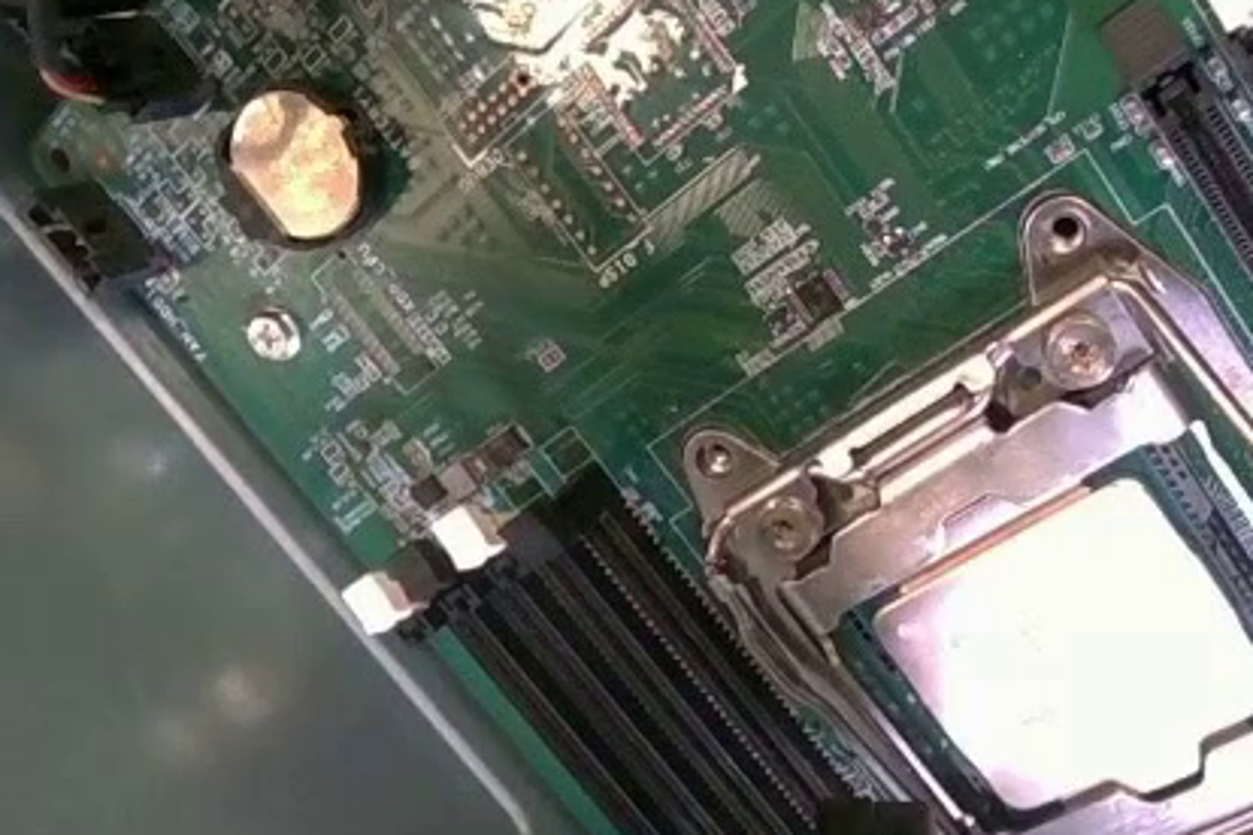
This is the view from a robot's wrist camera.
To reach the coin battery, the silvery cpu cover located at x=1003, y=443 would have to move horizontally in the image, toward the left.
In image terms, the vertical direction the coin battery must move to reach the silvery cpu cover located at x=1003, y=443 is down.
